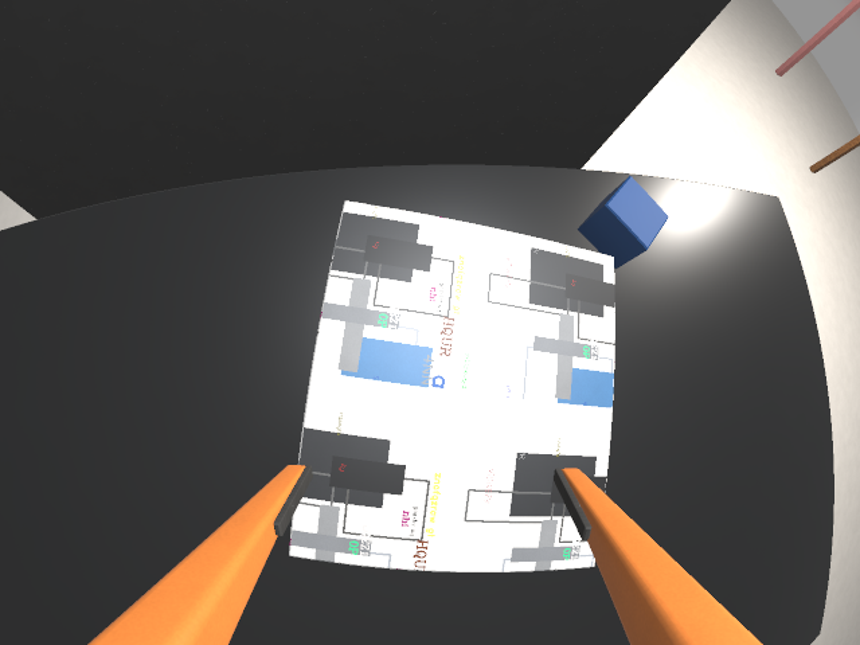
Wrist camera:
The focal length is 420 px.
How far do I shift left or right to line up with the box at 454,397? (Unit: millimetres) About 11 millimetres to the right.
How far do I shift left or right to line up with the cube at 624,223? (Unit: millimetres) About 146 millimetres to the right.
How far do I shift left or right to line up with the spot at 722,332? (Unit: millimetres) About 289 millimetres to the right.
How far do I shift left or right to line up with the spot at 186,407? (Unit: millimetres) About 173 millimetres to the left.
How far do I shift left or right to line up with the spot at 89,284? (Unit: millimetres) About 275 millimetres to the left.
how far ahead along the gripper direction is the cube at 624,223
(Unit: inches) About 7.3 inches, forward only.
